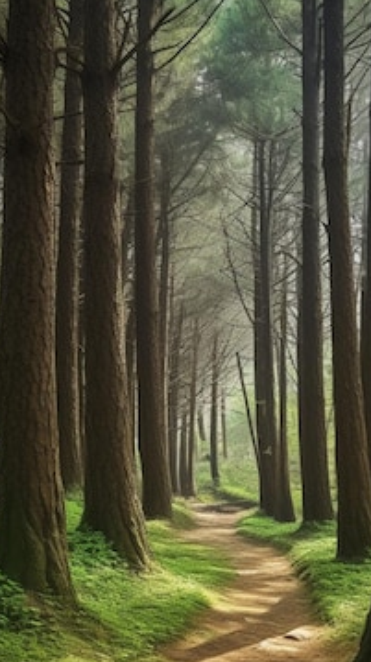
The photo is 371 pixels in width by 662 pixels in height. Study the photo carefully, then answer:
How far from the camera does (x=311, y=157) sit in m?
16.2

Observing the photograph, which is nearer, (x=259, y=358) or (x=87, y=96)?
(x=87, y=96)

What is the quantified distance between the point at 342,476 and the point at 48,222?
20.2ft

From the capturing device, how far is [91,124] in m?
9.72

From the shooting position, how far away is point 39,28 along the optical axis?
705cm

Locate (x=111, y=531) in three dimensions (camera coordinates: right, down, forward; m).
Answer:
(-0.95, 2.60, 9.43)

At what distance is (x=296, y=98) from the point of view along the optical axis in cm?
2066

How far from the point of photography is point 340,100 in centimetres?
1125

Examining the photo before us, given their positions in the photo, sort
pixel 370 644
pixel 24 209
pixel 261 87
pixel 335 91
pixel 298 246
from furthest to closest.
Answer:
pixel 298 246
pixel 261 87
pixel 335 91
pixel 24 209
pixel 370 644

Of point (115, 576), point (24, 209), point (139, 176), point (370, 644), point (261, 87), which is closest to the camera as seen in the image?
point (370, 644)

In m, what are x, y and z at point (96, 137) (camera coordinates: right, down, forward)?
(-1.14, -2.50, 9.74)

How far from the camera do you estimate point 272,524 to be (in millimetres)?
20402

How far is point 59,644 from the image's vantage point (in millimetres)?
6077

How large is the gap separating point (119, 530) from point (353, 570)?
132 inches

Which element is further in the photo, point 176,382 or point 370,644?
point 176,382

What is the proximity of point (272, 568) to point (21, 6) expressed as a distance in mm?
9887

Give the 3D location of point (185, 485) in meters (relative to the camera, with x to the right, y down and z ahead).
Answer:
(0.01, 7.90, 37.17)

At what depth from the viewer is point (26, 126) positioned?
698 cm

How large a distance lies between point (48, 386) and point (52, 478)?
0.88 m

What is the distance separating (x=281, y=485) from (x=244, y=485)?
2247 cm

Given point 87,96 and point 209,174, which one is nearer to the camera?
point 87,96

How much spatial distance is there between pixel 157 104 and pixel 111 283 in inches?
428

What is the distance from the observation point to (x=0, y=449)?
6936 millimetres
